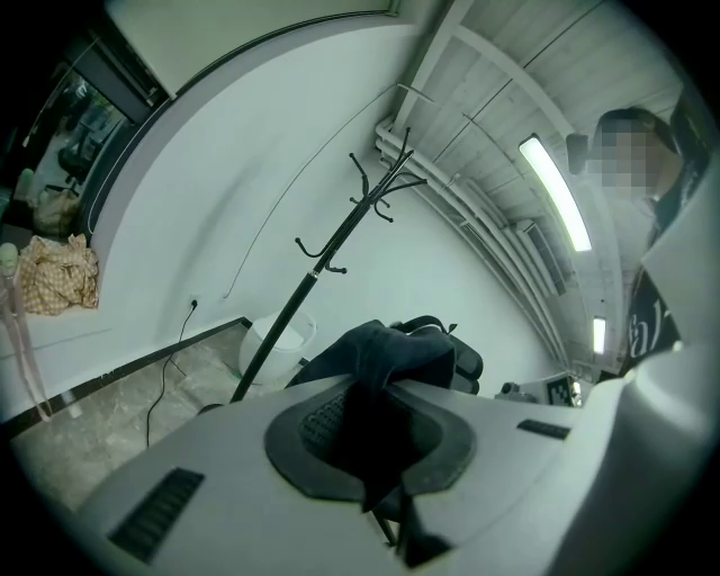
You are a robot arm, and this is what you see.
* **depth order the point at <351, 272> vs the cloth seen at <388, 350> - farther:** point at <351, 272>
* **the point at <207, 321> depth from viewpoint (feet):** 4
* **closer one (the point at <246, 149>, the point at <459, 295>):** point at <246, 149>
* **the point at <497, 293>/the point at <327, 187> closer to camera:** point at <327, 187>
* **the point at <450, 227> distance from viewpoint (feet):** 7
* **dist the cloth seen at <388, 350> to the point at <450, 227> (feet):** 8
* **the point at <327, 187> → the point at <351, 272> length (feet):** 3
